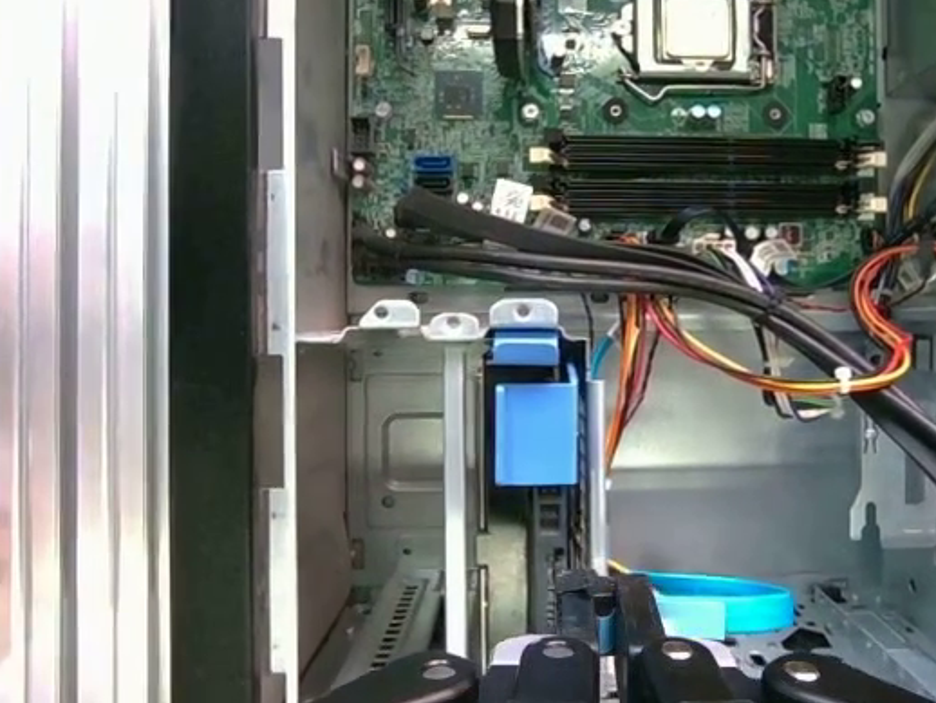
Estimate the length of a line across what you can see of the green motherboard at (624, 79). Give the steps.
Actual size ≈ 24.5 cm
Edge pixels: (351, 79), (875, 79)
Size in the image = 875 - 351 = 524 px
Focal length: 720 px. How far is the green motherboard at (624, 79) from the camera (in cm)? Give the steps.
Depth = focal length * actual size / size in the image = 720 * 24.5 / 524 = 33.7 cm
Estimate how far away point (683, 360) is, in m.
0.346
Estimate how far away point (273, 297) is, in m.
0.171
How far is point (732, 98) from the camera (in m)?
0.332
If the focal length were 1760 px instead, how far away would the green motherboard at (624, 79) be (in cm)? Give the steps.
Depth = focal length * actual size / size in the image = 1760 * 24.5 / 524 = 82.3 cm
